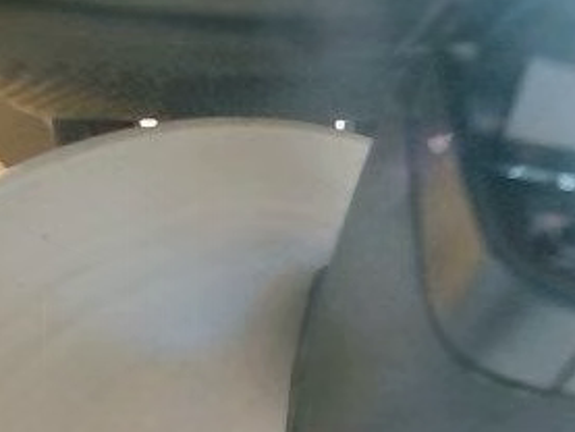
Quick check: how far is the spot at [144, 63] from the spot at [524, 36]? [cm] 3.7 centimetres
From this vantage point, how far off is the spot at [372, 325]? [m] 0.047 metres
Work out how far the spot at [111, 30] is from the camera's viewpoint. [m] 0.065 metres
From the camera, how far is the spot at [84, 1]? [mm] 63 millimetres
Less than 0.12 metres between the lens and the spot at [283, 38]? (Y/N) Y
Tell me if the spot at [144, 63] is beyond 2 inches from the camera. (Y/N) Y
